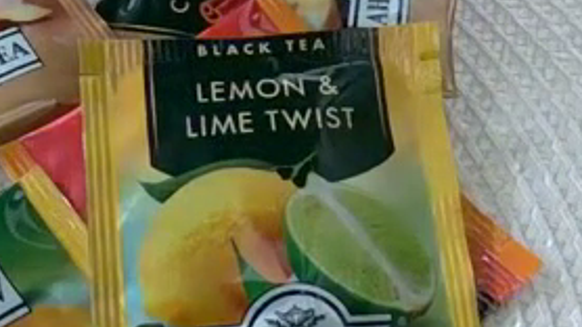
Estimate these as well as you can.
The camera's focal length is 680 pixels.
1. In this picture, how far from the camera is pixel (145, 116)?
0.11 meters
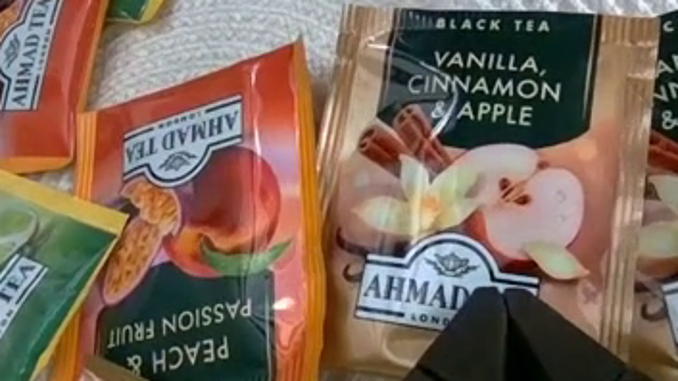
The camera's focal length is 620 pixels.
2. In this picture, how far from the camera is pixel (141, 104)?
0.15 meters
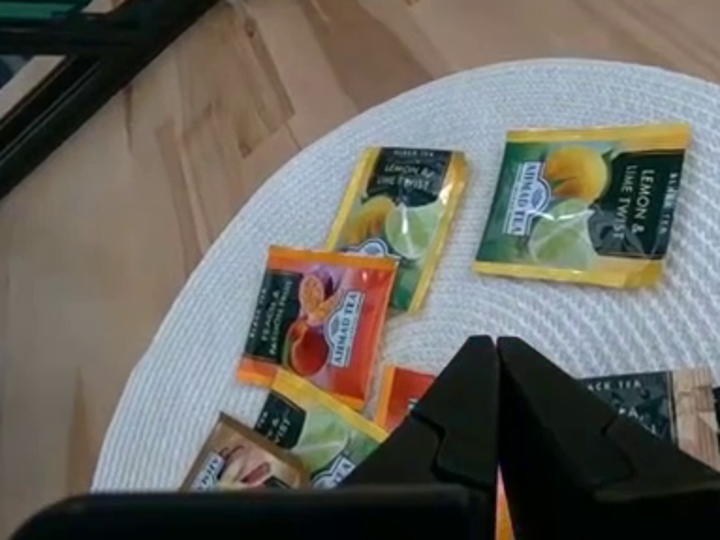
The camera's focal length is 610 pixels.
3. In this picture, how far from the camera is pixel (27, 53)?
0.50 meters
